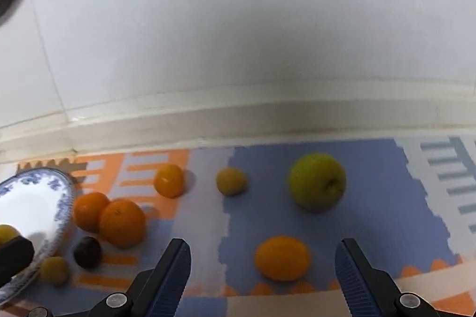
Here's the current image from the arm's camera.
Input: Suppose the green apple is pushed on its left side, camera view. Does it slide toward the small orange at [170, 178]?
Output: no
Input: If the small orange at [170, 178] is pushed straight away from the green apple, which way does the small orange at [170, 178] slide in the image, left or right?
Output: left
